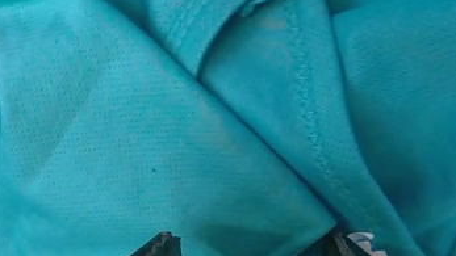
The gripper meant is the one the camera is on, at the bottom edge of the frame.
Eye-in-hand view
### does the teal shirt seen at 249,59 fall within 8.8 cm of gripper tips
yes

